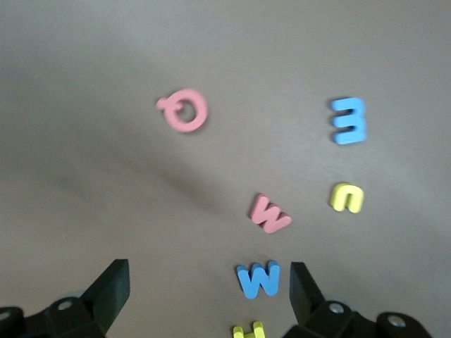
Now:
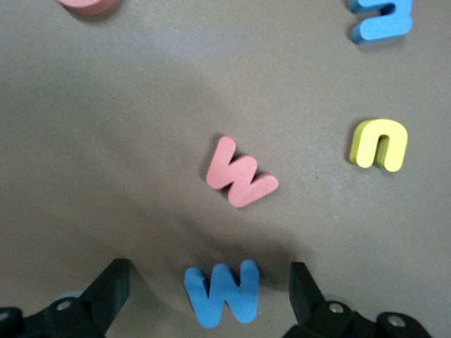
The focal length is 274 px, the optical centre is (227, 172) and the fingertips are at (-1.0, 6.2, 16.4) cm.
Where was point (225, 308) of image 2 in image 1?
[260, 288]
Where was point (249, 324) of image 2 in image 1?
[273, 296]
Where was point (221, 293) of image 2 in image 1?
[258, 279]
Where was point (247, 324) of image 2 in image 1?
[272, 297]
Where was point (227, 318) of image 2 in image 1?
[261, 293]
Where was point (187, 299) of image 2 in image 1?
[238, 282]
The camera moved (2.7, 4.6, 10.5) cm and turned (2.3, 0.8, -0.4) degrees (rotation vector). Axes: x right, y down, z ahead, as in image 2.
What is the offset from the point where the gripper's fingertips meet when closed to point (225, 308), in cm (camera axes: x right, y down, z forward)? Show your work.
In image 1: (260, 288)
Lens distortion: small
With the camera's turn undone = (260, 288) rotated by (-2.3, -0.8, 0.4) degrees = (256, 301)
Parallax in x = 256 - 225 = 31 px
Pixels from centre = 256 - 227 = 29 px
Depth = (focal length × move right - pixels from centre × move ahead) / parallax = (274 × 2.7 - 29 × 10.5) / 31 = (739.8 - 304.5) / 31 = 435.3 / 31 = 14.0 cm
Right of the camera = (x - centre x) × depth / focal length = (225 - 227) × 14.0 / 274 = -0.1 cm
Down from the camera = (y - centre y) × depth / focal length = (308 - 172) × 14.0 / 274 = 6.9 cm
From the fingertips = (right, down, depth) - fingertips = (-0.1, 6.9, 14.0) - (-1.0, 6.2, 16.4) = (0.9, 0.7, -2.4) cm
Between the fingers? yes
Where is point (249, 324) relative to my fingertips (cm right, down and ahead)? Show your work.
In image 1: (273, 296)
Lens distortion: small
With the camera's turn undone = (273, 296) rotated by (-2.3, -0.8, 0.4) degrees = (269, 310)
Parallax in x = 269 - 249 = 20 px
Pixels from centre = 269 - 227 = 42 px
Depth = (focal length × move right - pixels from centre × move ahead) / parallax = (274 × 2.7 - 42 × 10.5) / 20 = (739.8 - 441) / 20 = 298.8 / 20 = 14.9 cm
Right of the camera = (x - centre x) × depth / focal length = (249 - 227) × 14.9 / 274 = 1.2 cm
Down from the camera = (y - centre y) × depth / focal length = (324 - 172) × 14.9 / 274 = 8.3 cm
From the fingertips = (right, down, depth) - fingertips = (1.2, 8.3, 14.9) - (-1.0, 6.2, 16.4) = (2.2, 2.1, -1.5) cm
Between the fingers? no
